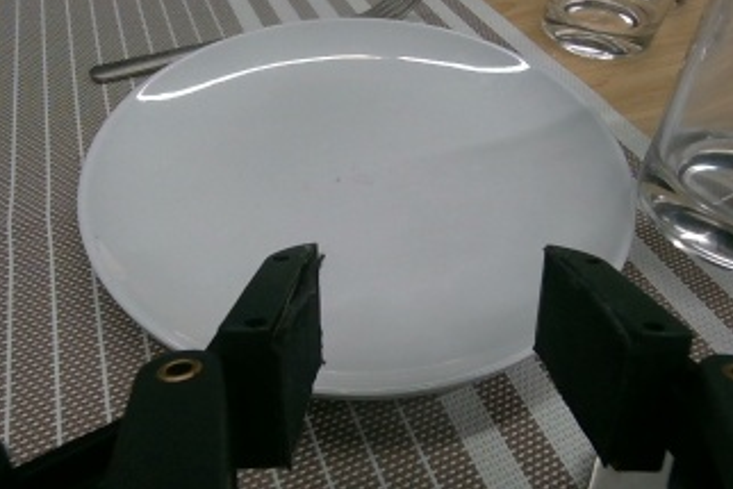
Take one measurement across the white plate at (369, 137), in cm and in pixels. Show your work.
Real size ≈ 18.8 cm
Opposite edges: (80, 208), (631, 208)
Size in the image = 631 - 80 = 551 px
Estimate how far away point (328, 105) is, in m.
0.225
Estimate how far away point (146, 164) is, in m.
0.187
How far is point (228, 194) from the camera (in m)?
0.188
